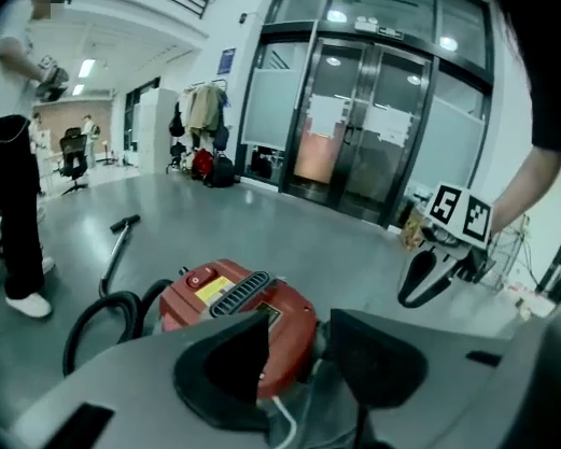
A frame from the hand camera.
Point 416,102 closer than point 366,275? no
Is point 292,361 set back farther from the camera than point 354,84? no
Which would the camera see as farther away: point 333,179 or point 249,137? point 249,137
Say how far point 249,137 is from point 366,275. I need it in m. about 2.65 m
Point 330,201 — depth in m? about 2.32 m
